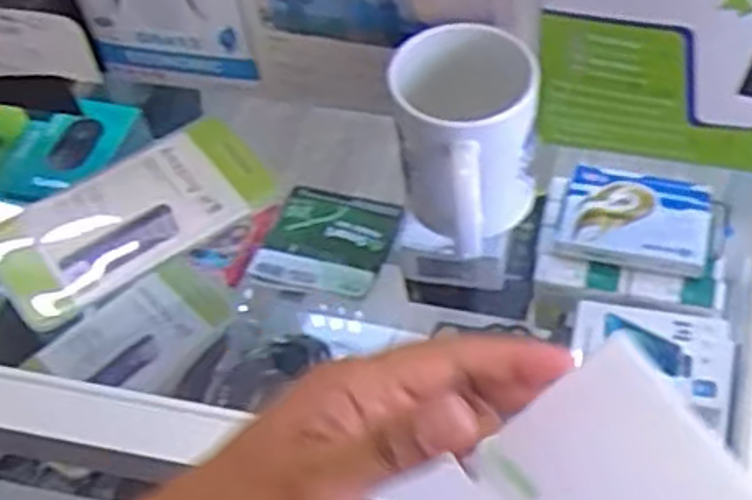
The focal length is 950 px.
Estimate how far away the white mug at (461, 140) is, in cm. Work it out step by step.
Endpoints: (439, 25), (478, 258)
Real span ~ 13.6 cm
Apparent span = sqrt((478 - 439)**2 + (258 - 25)**2) = 236 px
Depth = focal length * real span / apparent span = 950 * 13.6 / 236 = 54.7 cm
